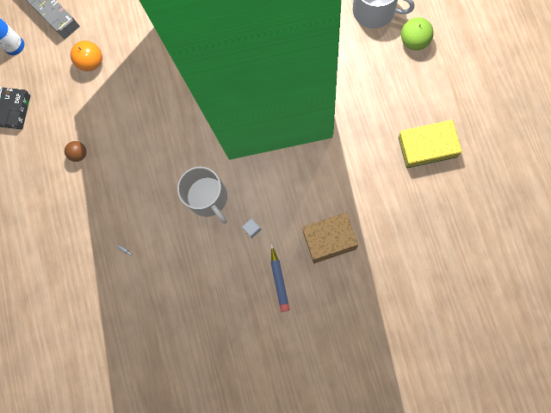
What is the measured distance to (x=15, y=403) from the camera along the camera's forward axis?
1.100 metres

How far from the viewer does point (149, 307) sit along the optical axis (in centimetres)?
111.7

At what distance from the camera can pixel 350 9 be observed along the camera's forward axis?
121.4cm

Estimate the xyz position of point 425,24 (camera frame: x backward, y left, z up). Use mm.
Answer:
(-1130, -303, 368)

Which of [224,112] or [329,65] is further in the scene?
[224,112]

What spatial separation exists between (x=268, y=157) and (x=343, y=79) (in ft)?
0.759

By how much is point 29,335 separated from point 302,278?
54.6 cm

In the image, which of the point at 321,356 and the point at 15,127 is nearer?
the point at 321,356

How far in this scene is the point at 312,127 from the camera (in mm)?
1076

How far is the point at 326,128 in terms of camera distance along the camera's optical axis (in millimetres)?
1096

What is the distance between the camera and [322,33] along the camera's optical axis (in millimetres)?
737

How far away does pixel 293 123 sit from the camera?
1.034 meters

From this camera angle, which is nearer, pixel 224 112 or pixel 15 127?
pixel 224 112

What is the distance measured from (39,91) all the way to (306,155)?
59.3cm

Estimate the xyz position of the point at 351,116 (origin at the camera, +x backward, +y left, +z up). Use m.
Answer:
(-1.164, -0.158, 0.186)

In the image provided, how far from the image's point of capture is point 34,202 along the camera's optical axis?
1181 millimetres

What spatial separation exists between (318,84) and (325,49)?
112mm
